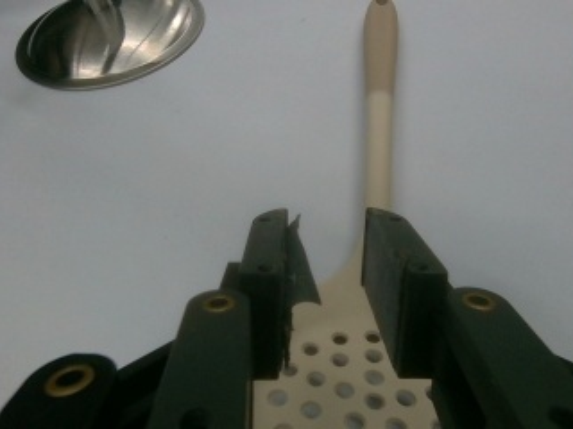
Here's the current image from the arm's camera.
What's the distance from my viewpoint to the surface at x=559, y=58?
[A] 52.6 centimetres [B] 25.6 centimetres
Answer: [B]
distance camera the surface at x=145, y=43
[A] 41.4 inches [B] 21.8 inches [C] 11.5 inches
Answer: [C]
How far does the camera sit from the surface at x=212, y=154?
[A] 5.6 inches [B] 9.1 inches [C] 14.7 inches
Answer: [B]
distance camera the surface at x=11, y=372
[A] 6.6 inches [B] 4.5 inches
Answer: [A]
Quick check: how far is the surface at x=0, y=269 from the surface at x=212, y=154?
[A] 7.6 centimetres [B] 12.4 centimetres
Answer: [B]
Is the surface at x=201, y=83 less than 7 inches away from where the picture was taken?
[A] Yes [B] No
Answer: [B]
